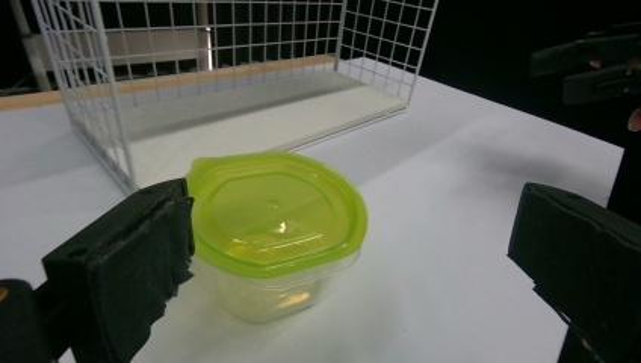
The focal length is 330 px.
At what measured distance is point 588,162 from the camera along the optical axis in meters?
0.438

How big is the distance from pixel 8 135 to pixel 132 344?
1.186 feet

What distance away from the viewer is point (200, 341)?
0.579 ft

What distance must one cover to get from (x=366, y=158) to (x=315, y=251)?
221 mm

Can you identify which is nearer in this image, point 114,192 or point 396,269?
point 396,269

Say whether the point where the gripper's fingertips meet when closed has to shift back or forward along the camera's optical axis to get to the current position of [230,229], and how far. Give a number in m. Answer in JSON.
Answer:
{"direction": "forward", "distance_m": 0.055}

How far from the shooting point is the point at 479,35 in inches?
29.33

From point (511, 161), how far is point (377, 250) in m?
0.267

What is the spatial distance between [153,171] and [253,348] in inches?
6.67

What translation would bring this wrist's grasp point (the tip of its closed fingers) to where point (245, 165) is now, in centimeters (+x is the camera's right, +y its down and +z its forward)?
(-5.8, -1.8, 9.7)

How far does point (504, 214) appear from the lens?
0.314m

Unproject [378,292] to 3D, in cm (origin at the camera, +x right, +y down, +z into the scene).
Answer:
(3.9, 7.4, 21.9)

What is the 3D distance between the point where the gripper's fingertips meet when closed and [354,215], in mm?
77

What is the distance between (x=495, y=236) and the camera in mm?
285

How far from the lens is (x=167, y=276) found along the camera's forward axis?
0.247 feet

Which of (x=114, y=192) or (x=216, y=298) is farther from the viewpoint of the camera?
(x=114, y=192)

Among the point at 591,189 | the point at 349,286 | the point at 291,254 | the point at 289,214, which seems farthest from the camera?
the point at 591,189

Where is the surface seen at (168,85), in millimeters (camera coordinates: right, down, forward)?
(-214, -135, 459)

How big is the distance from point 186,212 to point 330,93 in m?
0.428

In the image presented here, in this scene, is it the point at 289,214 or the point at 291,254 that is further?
the point at 289,214

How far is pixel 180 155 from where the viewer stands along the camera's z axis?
297 mm

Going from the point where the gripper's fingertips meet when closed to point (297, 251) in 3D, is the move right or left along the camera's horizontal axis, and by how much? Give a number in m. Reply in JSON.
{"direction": "left", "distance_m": 0.021}

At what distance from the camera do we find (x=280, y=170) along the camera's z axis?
0.216 meters

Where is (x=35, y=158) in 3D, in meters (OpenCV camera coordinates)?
(-0.249, -0.021, 0.284)

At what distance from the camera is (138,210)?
71mm

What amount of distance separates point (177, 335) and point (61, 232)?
12.0 centimetres

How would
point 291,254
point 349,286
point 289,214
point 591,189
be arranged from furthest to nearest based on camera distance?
point 591,189 > point 349,286 > point 289,214 > point 291,254
